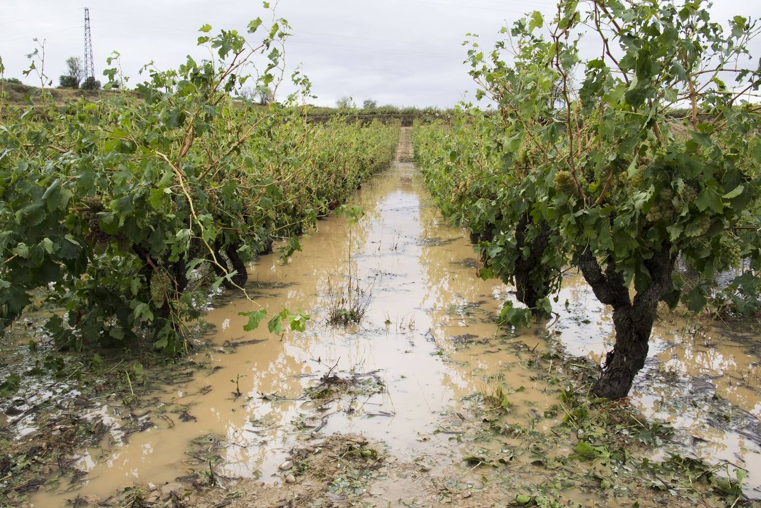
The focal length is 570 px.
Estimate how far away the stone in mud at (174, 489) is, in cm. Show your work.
Opposite edges: (160, 489), (184, 487)
Physical size ~ 12.8 cm
Apparent size = sqrt((184 - 160)**2 + (489 - 487)**2) = 24 px
Depth = focal length * physical size / apparent size = 570 * 12.8 / 24 = 304.0 cm
